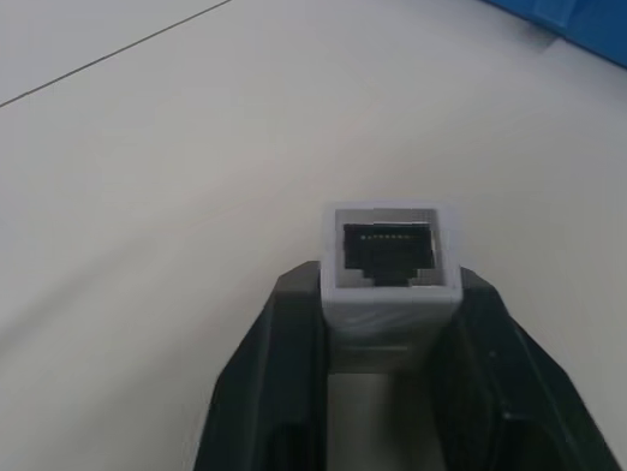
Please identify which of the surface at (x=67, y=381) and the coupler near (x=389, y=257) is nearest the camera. the coupler near (x=389, y=257)
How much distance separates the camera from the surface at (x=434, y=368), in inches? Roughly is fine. 3 in
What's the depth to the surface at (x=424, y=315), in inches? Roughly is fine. 3 in
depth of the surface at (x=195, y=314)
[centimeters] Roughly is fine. 10 cm
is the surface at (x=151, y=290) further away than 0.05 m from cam yes
